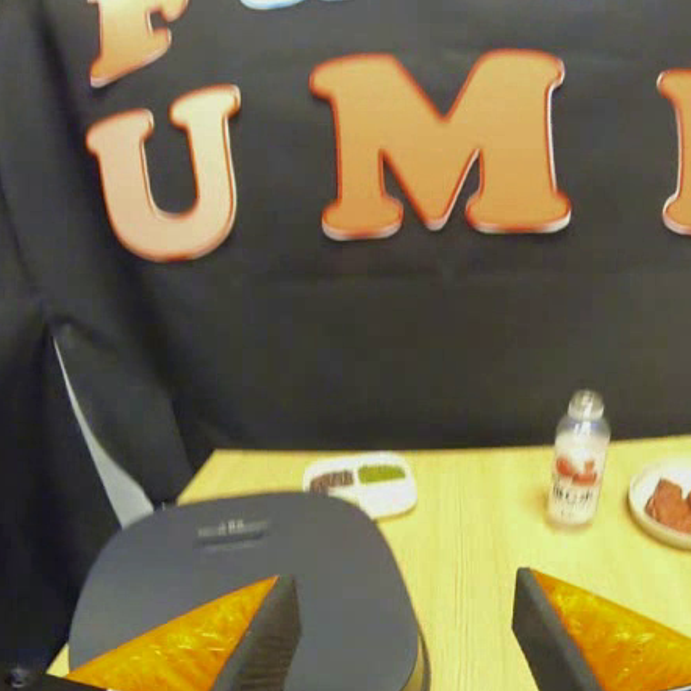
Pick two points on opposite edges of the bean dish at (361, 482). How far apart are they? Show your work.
Real span ≈ 17.3 cm
Edges: (302, 486), (416, 486)
Apparent span = 416 − 302 = 114 px
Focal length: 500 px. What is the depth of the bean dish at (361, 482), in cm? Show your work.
Distance = focal length × real span / apparent span = 500 × 17.3 / 114 = 75.9 cm
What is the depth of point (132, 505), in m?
1.112
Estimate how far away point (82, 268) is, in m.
0.882
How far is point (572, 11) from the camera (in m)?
0.511
